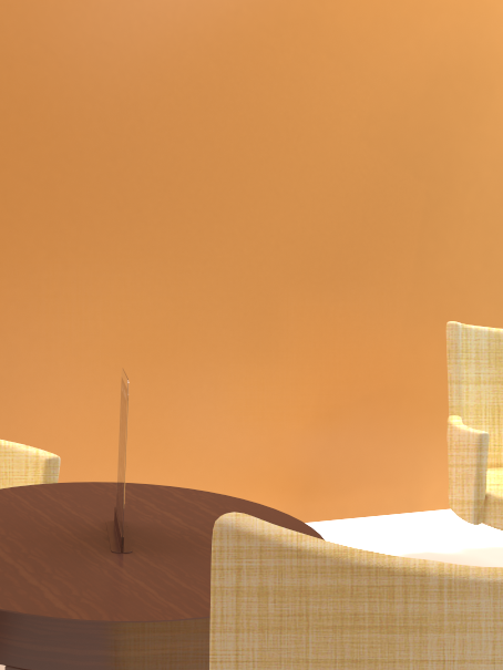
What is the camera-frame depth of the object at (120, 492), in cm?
198.0
